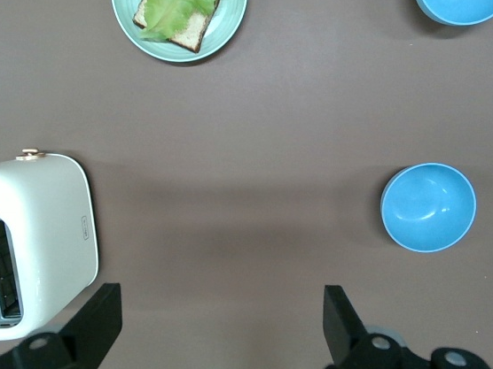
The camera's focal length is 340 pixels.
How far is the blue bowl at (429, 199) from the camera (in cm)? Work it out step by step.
Physical size ≈ 13.4 cm
Edges: (428, 163), (428, 251)
Size in the image = 251 - 163 = 88 px
Distance = focal length × physical size / size in the image = 340 × 13.4 / 88 = 51.8 cm
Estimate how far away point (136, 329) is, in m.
0.609
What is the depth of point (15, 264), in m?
0.418
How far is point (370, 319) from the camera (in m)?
0.583
